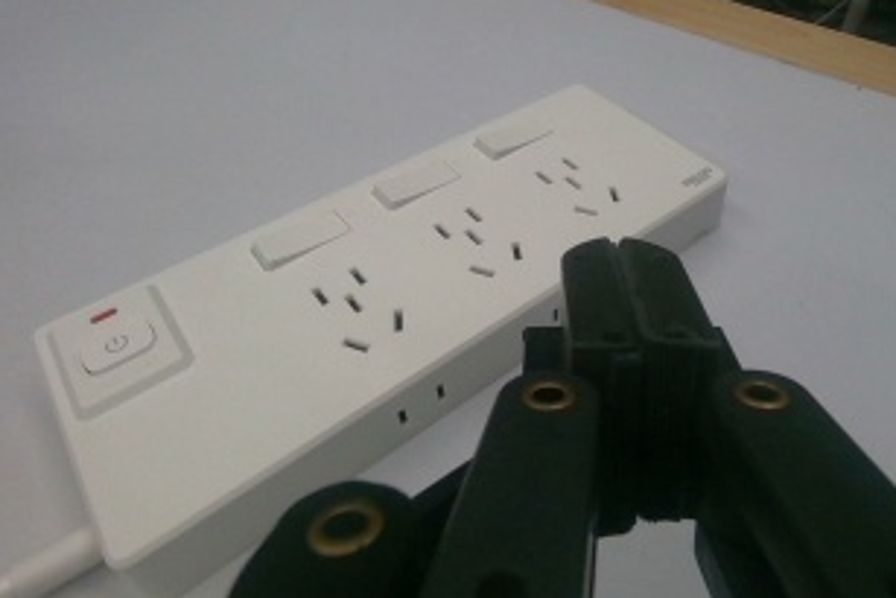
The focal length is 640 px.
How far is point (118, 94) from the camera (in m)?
0.31
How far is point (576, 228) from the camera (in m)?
0.21
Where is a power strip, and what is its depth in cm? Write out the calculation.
Pixel: (369, 310)
Opposite edges: (77, 475), (725, 181)
Apparent size = √((725 − 77)² + (475 − 181)²) = 712 px
Actual size ≈ 21.2 cm
Depth = focal length × actual size ÷ apparent size = 640 × 21.2 ÷ 712 = 19.1 cm
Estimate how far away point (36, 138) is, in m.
0.29
